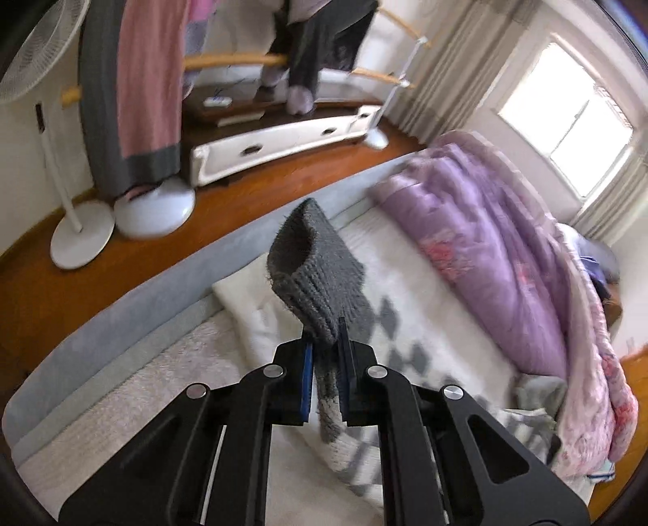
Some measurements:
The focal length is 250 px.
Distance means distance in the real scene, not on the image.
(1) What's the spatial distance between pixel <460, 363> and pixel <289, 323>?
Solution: ~31.7 cm
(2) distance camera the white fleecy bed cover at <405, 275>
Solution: ~43.2 cm
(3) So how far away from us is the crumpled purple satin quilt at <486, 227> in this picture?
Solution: ~49.0 cm
